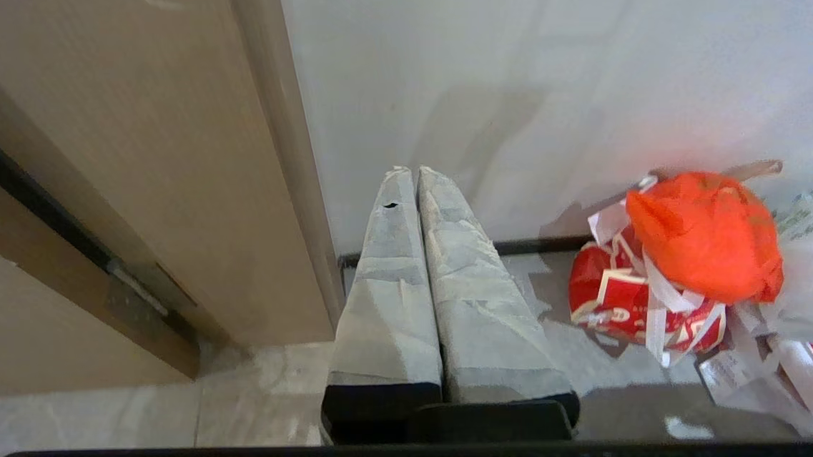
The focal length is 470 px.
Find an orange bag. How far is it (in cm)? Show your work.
Position in the image: (702, 222)
Endpoints: (685, 173), (730, 303)
Span in pixels = sqrt((730 - 685)**2 + (303 - 173)**2) = 138 px
True span ~ 19.5 cm
Depth = focal length * true span / span in pixels = 470 * 19.5 / 138 = 66.4 cm
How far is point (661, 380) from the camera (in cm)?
80.7
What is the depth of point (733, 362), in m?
0.788
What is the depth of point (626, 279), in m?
0.688
